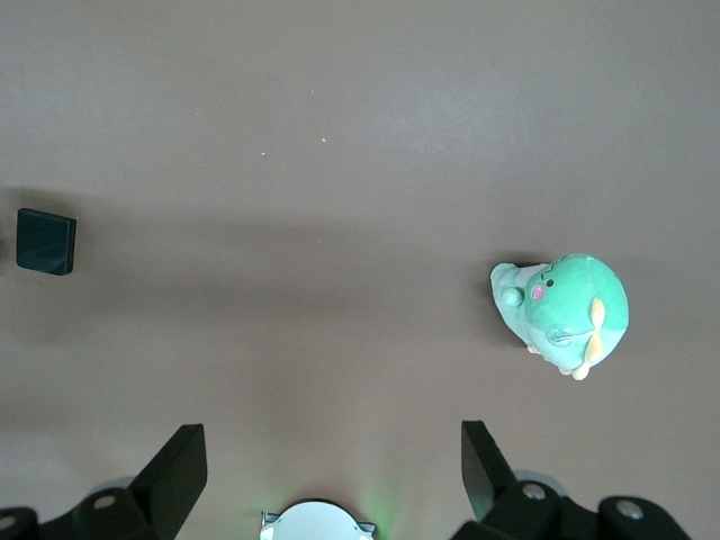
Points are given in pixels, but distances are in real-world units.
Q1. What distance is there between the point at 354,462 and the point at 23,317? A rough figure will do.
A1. approx 555 millimeters

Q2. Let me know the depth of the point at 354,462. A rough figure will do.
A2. About 690 millimeters.

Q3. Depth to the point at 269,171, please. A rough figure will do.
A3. Roughly 586 millimeters from the viewpoint.

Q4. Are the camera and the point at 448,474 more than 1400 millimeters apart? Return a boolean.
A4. False

